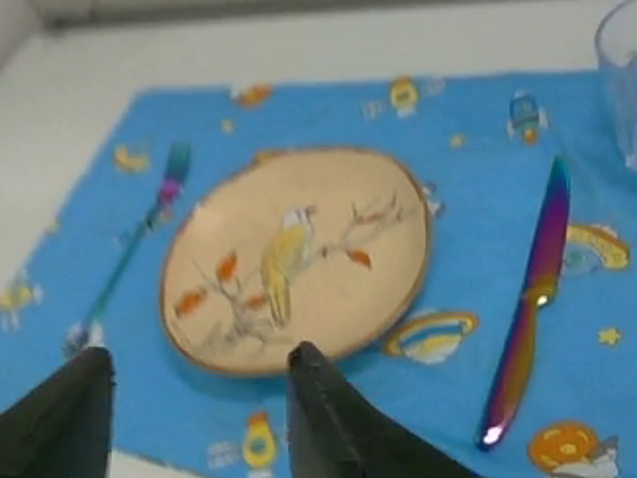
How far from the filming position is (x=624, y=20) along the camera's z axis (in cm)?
49.0

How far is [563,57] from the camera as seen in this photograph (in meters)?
0.60

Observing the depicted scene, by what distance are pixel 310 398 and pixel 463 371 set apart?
13.95 inches

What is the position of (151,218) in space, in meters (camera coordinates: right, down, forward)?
(-0.140, -0.017, 0.638)

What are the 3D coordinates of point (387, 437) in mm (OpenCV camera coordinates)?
(8, 25, 97)

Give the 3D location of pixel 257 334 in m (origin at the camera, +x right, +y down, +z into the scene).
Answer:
(-0.041, 0.063, 0.513)

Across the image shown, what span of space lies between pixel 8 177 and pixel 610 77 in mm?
560

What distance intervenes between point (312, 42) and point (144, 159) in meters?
0.19

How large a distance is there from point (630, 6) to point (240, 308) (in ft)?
1.00

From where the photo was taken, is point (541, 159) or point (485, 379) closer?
point (485, 379)

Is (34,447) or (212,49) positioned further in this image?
(212,49)

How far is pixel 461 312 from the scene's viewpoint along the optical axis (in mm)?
481

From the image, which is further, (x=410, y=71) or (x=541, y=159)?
(x=410, y=71)

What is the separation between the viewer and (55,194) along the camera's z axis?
0.71m

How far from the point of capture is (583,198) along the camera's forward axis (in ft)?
1.67

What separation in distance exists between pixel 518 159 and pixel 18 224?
44.2cm

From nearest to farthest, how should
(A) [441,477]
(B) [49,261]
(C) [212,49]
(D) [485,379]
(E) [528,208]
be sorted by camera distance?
(A) [441,477] < (D) [485,379] < (E) [528,208] < (B) [49,261] < (C) [212,49]

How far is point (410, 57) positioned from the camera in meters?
0.67

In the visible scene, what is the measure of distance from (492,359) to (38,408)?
14.87 inches

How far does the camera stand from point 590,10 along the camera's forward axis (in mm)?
630

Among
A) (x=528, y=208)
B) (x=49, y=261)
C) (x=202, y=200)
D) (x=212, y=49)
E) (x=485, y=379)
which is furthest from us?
(x=212, y=49)

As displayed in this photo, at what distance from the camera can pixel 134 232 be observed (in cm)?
63.4

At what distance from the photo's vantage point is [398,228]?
528 millimetres
